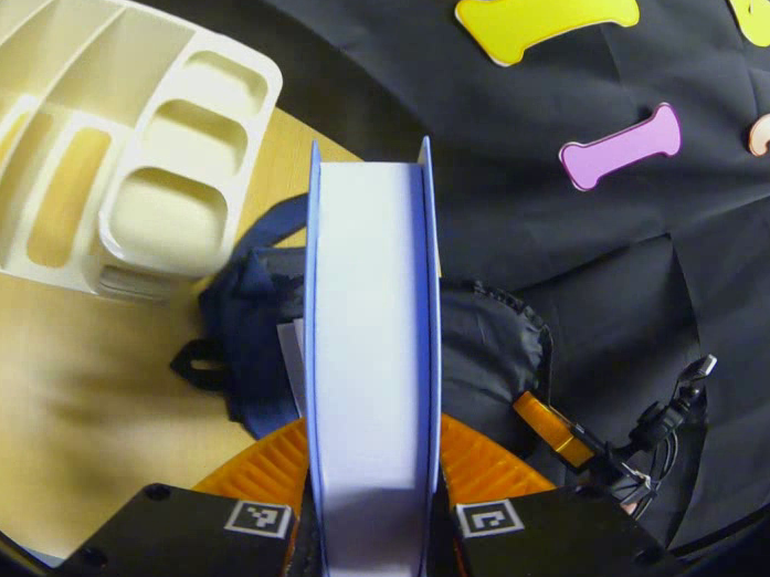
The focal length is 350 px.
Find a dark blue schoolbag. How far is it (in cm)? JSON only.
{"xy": [240, 320], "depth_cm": 34.7}
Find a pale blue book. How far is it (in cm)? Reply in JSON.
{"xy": [370, 365], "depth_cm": 10.6}
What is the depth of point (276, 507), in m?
0.066
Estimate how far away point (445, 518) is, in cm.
7.7
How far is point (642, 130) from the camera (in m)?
0.456
